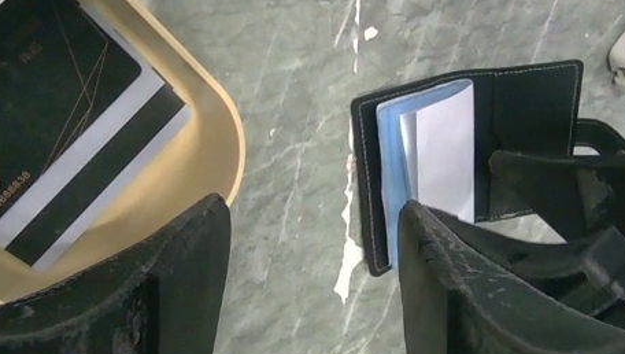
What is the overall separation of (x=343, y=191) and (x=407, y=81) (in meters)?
0.071

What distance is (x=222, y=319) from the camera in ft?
0.984

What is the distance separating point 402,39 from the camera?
0.314m

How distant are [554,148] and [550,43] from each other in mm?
72

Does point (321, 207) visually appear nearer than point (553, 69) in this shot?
Yes

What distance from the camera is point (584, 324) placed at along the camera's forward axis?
7.1 cm

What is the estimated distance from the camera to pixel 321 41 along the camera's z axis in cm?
28.5

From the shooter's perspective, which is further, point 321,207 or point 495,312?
point 321,207

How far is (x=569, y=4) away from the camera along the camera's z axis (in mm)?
389

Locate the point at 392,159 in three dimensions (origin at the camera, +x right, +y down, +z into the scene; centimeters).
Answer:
(4.4, -1.0, 32.3)

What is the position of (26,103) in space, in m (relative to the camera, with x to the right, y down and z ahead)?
(-0.102, -0.026, 0.213)

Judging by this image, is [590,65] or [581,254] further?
[590,65]

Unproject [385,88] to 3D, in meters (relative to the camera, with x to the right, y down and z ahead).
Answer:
(0.040, -0.048, 0.318)

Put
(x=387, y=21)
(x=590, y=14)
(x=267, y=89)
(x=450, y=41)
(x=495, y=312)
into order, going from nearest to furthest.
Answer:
1. (x=495, y=312)
2. (x=267, y=89)
3. (x=387, y=21)
4. (x=450, y=41)
5. (x=590, y=14)

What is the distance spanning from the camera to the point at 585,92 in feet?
1.409

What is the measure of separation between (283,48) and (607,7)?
0.913 feet

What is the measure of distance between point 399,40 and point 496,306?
9.85 inches

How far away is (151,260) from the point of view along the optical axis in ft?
0.328

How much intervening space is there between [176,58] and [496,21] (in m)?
0.214

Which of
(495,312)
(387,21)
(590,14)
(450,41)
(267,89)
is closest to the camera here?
(495,312)

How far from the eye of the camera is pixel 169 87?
240mm

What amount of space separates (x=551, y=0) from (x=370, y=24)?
155 mm

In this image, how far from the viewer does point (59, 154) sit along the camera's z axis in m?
0.224
